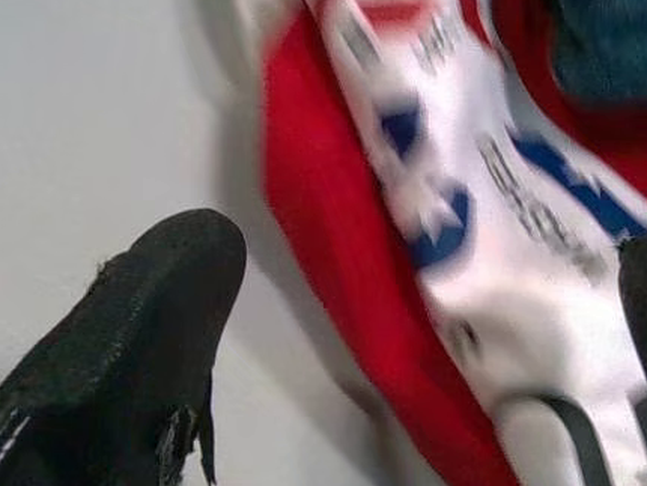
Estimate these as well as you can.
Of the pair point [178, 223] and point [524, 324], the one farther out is point [524, 324].
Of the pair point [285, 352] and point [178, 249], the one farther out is point [285, 352].
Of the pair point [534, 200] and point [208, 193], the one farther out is point [208, 193].
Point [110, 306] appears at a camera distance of 73 mm.
